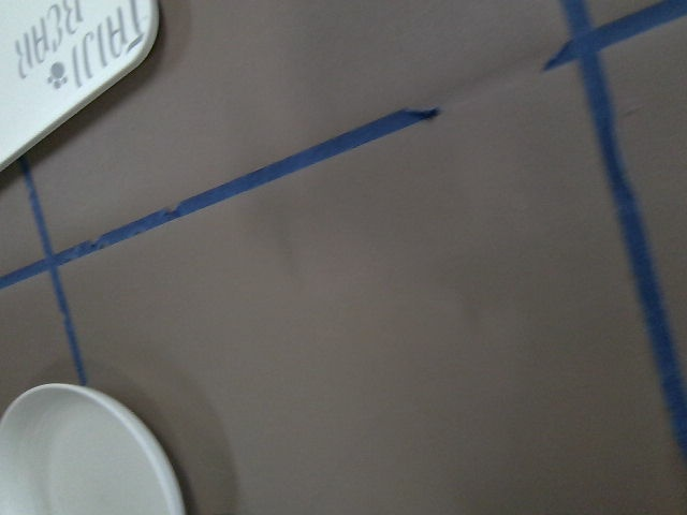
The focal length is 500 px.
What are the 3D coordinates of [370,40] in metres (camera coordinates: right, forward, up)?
(0.015, 0.276, 0.120)

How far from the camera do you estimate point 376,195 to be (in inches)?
11.08

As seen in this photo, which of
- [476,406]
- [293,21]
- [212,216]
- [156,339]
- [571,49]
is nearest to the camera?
[571,49]

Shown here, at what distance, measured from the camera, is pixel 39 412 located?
1.358 feet

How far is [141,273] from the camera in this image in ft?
1.166

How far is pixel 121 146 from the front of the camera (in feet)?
1.149

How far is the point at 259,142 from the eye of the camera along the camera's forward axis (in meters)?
0.308

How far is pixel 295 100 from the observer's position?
0.296 m

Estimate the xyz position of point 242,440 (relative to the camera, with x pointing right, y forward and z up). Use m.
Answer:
(-0.069, 0.333, -0.124)

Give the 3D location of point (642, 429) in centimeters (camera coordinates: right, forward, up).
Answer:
(14.5, 24.1, -8.5)

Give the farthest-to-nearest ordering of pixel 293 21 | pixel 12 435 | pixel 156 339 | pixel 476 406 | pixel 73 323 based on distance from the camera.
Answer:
1. pixel 12 435
2. pixel 73 323
3. pixel 156 339
4. pixel 293 21
5. pixel 476 406

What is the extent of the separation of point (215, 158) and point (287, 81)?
0.226 ft

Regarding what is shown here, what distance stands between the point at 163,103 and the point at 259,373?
19.1 cm

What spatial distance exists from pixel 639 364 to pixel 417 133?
16.0 centimetres

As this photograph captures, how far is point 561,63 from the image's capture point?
24.0cm

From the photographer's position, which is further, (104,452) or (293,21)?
(104,452)

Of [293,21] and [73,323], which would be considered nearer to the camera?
[293,21]

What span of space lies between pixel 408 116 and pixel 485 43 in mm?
52

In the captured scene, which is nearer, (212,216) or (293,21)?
(293,21)

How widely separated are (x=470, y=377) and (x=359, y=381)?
0.066 m

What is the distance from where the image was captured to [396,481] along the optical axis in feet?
0.961

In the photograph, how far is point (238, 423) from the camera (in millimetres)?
333

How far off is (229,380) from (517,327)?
0.189 meters
